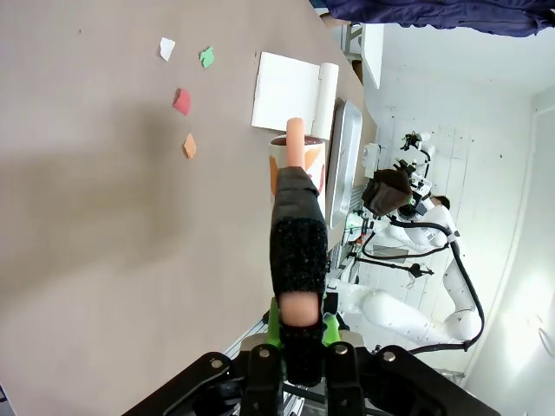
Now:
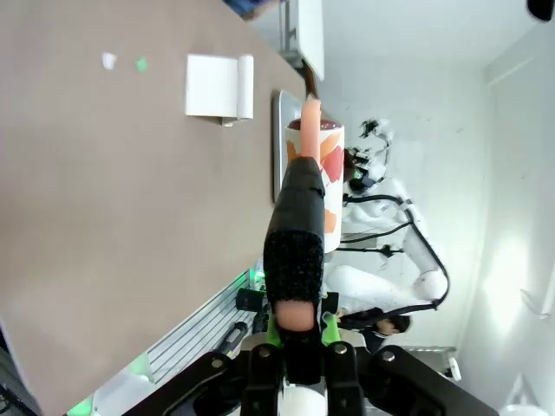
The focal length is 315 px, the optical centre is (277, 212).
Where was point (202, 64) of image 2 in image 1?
[277, 66]
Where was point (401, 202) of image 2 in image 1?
[450, 233]
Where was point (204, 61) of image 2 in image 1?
[279, 62]
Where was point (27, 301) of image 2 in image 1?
[40, 364]
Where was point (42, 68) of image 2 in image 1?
[71, 51]
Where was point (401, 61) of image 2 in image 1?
[452, 76]
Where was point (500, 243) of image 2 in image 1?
[527, 277]
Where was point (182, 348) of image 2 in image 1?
hidden
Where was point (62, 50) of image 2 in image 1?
[103, 28]
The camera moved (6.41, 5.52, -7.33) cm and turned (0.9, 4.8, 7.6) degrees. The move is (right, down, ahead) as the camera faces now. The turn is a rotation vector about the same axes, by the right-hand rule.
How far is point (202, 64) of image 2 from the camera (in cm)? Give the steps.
In image 1: (277, 66)
Lens distortion: too large to triangulate
Depth by eye ~ 46.5 cm
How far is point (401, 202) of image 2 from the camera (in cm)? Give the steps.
In image 1: (450, 233)
Lens distortion: too large to triangulate
Depth by eye ~ 116.7 cm
